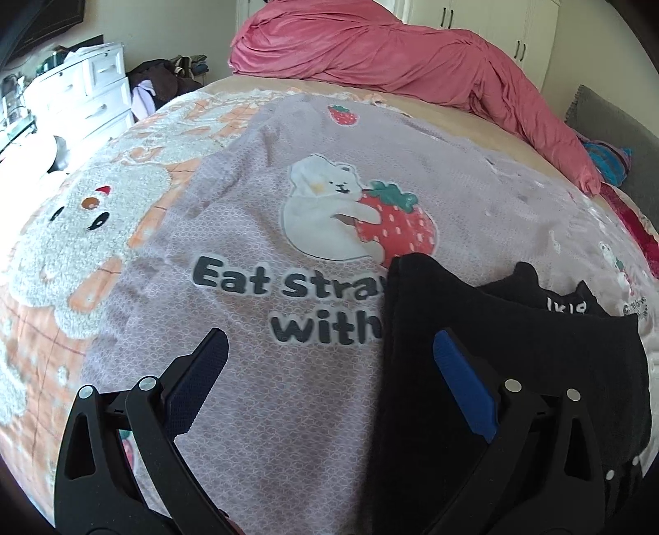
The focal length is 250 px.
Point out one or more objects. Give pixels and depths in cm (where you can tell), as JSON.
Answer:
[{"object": "folded black garment", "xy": [527, 362], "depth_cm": 12.8}, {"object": "lilac strawberry-bear bedspread", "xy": [288, 231], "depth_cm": 19.2}, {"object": "white dresser", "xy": [78, 99]}]

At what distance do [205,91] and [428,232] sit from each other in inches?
30.09

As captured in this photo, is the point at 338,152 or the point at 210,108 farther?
the point at 210,108

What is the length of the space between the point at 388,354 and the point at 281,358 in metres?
0.060

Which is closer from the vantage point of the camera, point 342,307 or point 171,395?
point 171,395

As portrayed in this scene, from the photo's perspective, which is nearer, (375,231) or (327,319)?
(327,319)

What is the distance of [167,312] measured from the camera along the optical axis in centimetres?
13.6

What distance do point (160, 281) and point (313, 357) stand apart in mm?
116

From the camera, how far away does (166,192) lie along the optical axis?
0.224 metres

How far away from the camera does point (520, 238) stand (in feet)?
0.785

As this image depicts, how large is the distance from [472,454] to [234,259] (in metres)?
0.191

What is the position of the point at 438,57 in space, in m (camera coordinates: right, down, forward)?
(0.387, -0.726, 0.615)

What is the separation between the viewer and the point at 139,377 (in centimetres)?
11.0

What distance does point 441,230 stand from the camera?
23.0 centimetres

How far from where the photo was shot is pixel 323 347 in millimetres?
140

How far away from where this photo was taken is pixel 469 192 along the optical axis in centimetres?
28.1

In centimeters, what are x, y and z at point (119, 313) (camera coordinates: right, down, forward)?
(-14.9, 3.6, 13.2)

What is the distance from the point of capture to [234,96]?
1.673 feet
